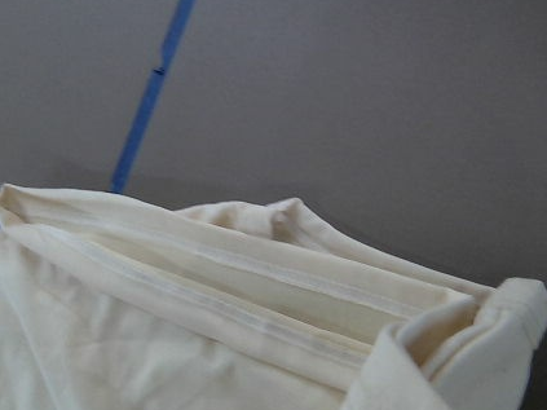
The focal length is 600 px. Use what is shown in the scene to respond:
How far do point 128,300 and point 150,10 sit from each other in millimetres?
157

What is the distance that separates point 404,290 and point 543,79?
10.6 cm

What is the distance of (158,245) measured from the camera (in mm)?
308

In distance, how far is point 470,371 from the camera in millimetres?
199

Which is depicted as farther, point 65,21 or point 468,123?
point 65,21

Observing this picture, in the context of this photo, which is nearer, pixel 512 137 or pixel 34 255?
pixel 512 137

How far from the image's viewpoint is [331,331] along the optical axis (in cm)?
27.0

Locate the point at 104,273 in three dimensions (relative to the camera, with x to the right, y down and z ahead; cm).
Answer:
(-9.0, 3.7, 31.7)

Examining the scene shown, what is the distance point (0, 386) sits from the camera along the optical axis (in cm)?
34.9

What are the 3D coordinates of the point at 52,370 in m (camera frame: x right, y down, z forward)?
(-0.121, 0.090, 0.323)

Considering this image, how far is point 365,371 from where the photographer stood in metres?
0.182

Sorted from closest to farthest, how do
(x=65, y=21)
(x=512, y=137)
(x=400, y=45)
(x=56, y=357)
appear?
1. (x=512, y=137)
2. (x=400, y=45)
3. (x=56, y=357)
4. (x=65, y=21)

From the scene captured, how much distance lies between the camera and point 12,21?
375 mm

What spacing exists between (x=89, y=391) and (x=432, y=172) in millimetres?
207

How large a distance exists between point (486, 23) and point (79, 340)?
10.10 inches

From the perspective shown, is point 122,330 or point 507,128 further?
point 122,330

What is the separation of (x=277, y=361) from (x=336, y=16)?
166 mm

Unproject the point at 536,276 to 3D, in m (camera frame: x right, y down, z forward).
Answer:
(0.109, 0.030, 0.250)

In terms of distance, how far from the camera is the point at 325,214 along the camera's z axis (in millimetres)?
289

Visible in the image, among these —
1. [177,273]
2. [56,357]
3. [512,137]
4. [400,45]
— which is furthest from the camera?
[56,357]

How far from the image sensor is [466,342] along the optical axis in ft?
0.677

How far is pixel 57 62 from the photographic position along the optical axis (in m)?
0.355

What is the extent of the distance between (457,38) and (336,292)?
0.125 metres
